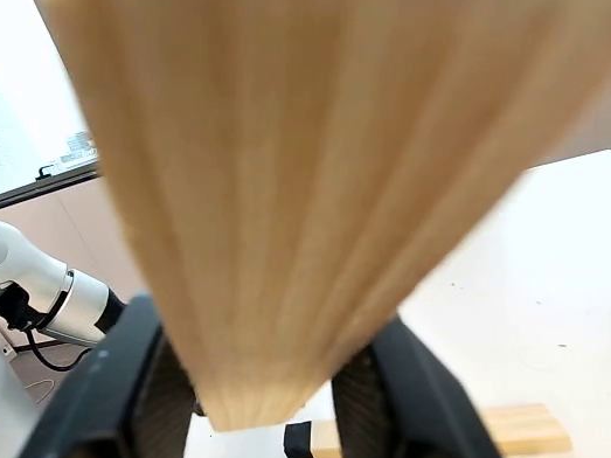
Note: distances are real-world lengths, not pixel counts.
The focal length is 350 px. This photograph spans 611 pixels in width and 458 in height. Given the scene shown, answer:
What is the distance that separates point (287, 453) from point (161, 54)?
383 millimetres

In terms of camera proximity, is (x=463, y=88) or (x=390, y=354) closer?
(x=463, y=88)

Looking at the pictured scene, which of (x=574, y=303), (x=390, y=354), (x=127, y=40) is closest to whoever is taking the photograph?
(x=127, y=40)

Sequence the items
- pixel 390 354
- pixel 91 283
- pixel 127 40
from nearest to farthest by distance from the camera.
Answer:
pixel 127 40, pixel 390 354, pixel 91 283

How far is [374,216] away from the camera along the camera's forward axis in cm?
4.2

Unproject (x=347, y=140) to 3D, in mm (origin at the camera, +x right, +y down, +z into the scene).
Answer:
(4, -9, 36)

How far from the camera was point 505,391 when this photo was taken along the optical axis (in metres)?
0.350

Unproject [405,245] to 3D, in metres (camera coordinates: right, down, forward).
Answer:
(0.013, 0.002, 0.047)

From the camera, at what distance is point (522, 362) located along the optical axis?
1.230 feet

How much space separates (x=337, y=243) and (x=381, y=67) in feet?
0.065

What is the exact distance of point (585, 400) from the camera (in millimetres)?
323

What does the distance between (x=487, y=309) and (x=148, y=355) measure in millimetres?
476

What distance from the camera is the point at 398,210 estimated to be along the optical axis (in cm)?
4.2

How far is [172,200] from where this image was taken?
38 millimetres

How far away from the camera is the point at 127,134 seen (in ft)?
0.112

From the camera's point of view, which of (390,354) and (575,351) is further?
(575,351)

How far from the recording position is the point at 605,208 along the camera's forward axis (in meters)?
0.581

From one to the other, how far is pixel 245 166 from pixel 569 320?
1.593ft

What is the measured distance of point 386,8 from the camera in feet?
0.103

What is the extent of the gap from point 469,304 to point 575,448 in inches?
7.75

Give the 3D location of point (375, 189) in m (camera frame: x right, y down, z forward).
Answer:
(0.008, -0.004, 0.040)

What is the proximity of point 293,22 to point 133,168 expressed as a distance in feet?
0.068

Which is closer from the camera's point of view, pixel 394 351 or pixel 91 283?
pixel 394 351
